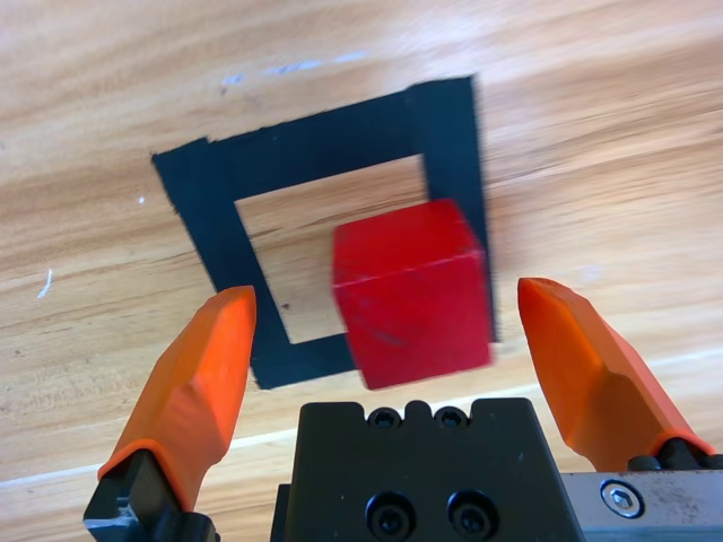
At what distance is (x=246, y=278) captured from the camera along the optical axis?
163mm

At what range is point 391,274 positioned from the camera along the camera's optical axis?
117mm

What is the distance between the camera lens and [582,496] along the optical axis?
0.226ft

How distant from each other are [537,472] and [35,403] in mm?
211

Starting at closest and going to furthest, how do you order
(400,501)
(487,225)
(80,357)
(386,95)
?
(400,501), (386,95), (487,225), (80,357)

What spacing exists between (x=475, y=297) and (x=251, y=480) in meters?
0.16

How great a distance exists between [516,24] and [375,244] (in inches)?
2.90

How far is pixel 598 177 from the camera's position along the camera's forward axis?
14.7cm

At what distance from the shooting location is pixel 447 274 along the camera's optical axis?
0.12 m

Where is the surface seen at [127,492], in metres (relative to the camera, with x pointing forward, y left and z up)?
(0.071, 0.038, -0.035)

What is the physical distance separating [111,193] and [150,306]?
0.04 m

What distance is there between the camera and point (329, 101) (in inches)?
5.23

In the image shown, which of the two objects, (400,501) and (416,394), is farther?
(416,394)

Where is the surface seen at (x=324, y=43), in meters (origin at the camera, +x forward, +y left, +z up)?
(0.125, 0.010, 0.066)

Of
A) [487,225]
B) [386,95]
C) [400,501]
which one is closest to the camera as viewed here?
[400,501]

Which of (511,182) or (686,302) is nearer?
(511,182)

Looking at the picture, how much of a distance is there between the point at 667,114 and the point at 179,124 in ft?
0.50

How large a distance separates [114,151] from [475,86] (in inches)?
4.45

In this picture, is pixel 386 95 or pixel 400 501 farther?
pixel 386 95

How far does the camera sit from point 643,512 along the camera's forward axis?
0.219ft

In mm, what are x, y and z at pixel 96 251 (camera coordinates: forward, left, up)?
(156, 93, 8)

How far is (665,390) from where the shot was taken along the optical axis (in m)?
0.20

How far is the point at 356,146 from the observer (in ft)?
0.46
